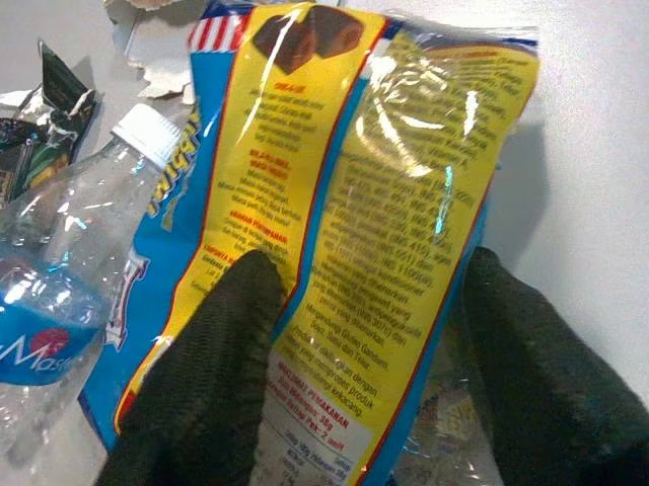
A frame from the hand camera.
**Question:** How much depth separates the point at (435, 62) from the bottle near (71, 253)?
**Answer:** 4.0 cm

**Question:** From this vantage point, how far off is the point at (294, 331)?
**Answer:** 9.7 cm

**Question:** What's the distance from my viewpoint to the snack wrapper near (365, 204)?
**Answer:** 9.0 cm

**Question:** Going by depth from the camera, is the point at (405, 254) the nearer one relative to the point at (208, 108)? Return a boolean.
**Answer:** true

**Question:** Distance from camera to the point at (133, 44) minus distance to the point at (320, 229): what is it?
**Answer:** 8.1 cm

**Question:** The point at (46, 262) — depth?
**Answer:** 12.8 cm

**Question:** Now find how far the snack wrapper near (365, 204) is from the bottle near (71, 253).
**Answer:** 9.9 cm

